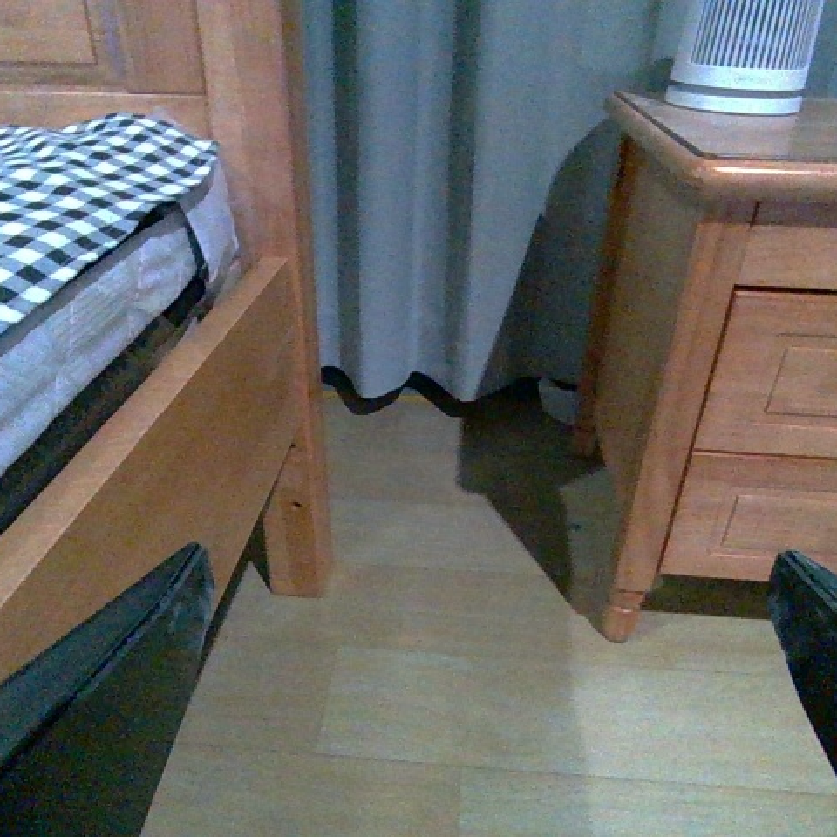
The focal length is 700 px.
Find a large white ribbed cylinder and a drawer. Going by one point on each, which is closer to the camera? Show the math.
Large white ribbed cylinder: pixel (745, 51), depth ≈ 62.1 cm
Drawer: pixel (830, 375), depth ≈ 52.6 cm
Depths: 52.6 < 62.1
Answer: drawer
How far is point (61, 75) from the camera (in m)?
0.499
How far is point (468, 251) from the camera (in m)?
0.950
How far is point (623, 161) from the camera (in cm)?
75.8
